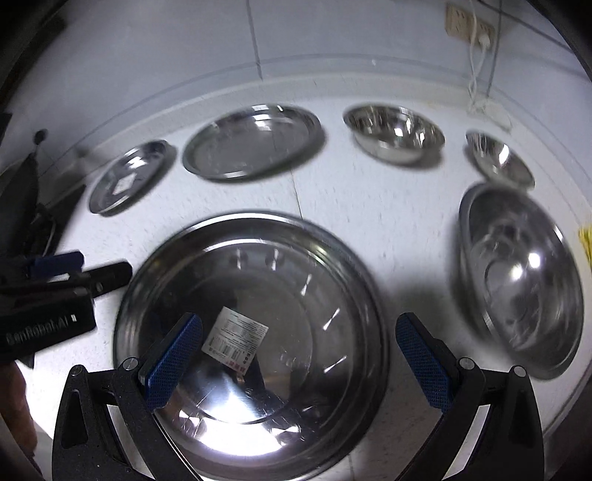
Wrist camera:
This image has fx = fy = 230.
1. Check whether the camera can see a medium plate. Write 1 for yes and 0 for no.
1
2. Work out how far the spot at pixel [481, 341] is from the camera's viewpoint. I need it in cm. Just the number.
13.7
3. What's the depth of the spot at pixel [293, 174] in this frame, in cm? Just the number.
26.8
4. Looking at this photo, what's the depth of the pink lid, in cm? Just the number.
Not found
